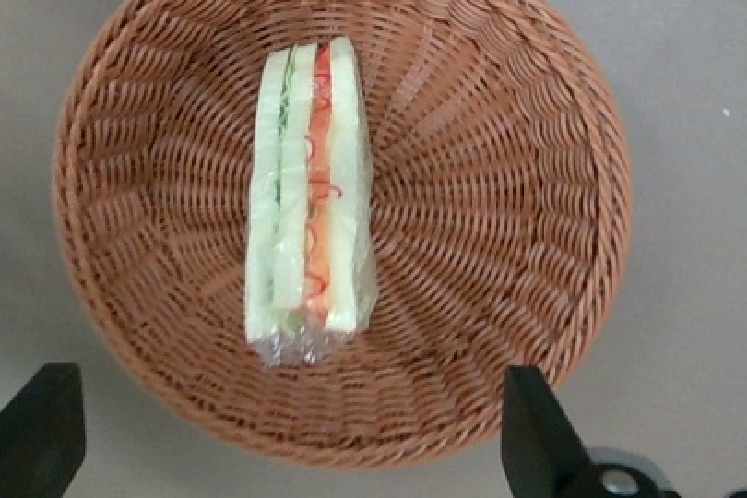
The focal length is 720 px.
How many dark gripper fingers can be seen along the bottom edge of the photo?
There are two dark gripper fingers.
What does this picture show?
It shows a sandwich in clear wrapping lying in a round, brown wicker basket.
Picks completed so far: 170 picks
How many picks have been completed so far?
170 picks
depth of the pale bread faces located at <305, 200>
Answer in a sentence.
The estimated depth of the pale bread faces located at <305, 200> from the camera is 0.316 m.
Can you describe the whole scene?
A round, brown woven basket sits on a plain grey surface, seen from above. Inside it, left of the middle, is a wrapped sandwich with pale bread and green and orange-red fillings. Dark gripper parts show at the lower left and lower right.
